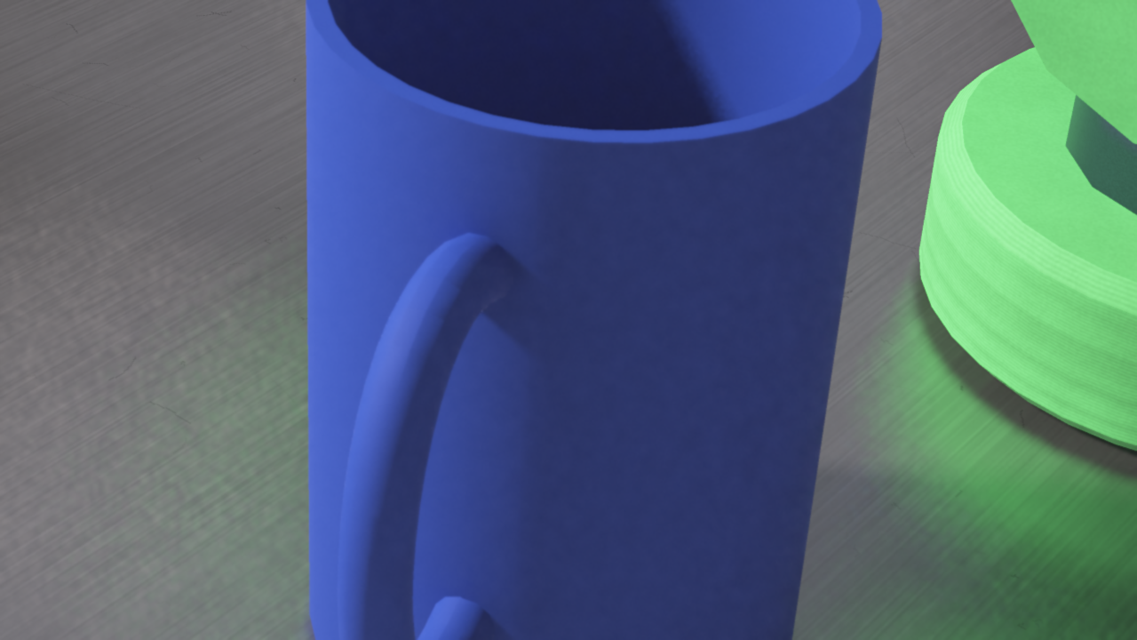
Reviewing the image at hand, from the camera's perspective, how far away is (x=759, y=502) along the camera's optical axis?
1.143 feet

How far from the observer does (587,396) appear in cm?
32.3

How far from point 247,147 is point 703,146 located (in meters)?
0.227

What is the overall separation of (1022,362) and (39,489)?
0.594 ft

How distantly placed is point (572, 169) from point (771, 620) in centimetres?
9.9

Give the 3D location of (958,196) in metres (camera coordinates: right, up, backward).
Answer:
(0.074, 0.023, -0.451)

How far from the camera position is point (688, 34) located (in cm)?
37.4

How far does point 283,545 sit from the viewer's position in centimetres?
40.4

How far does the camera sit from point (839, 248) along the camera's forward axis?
0.337 meters

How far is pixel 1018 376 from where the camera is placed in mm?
445

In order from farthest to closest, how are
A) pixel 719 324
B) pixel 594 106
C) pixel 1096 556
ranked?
pixel 1096 556, pixel 594 106, pixel 719 324

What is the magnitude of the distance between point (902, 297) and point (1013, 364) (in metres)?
0.039

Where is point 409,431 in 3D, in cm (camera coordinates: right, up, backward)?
(-2.0, -1.4, -29.3)

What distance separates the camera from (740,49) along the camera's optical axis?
370 millimetres

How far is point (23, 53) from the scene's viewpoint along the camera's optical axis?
0.540 metres

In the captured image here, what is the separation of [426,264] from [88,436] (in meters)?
0.144

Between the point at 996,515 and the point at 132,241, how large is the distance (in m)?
0.181

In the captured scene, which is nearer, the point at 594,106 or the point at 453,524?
the point at 453,524

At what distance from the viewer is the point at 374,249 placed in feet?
1.062

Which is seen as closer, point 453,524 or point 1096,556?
point 453,524

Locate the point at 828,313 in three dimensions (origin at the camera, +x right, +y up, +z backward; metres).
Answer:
(0.038, 0.001, -0.342)

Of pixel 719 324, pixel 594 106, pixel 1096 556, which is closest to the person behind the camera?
pixel 719 324

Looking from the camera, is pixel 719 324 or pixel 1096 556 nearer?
pixel 719 324
